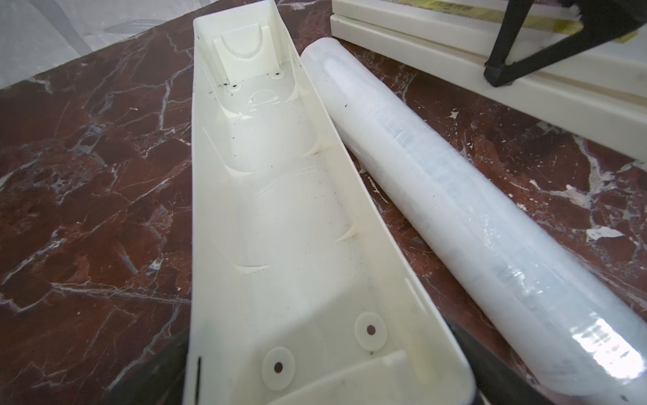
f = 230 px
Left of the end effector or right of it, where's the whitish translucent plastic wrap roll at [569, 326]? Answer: right
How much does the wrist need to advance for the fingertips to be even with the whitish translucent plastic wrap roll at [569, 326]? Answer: 14 millimeters
